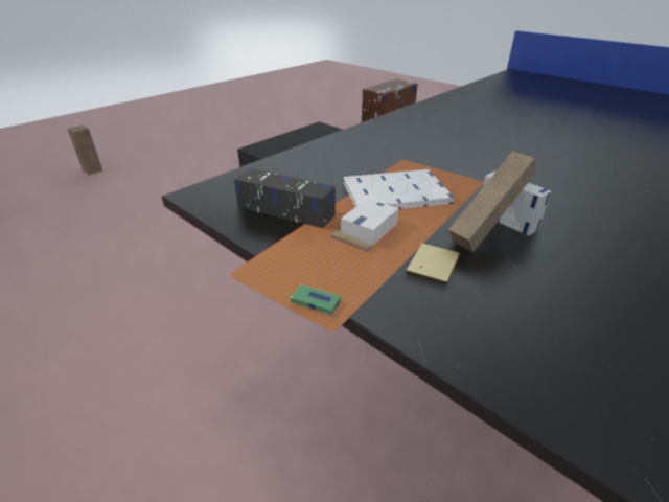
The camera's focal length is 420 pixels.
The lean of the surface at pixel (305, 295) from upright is 89 degrees.
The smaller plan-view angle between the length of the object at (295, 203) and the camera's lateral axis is 25 degrees.
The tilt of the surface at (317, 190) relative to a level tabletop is 0 degrees.
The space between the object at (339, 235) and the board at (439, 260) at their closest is 0.08 m.
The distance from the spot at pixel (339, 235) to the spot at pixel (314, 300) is 0.19 m.
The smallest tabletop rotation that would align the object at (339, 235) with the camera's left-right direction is 36 degrees.
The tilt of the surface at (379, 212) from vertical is 90 degrees.
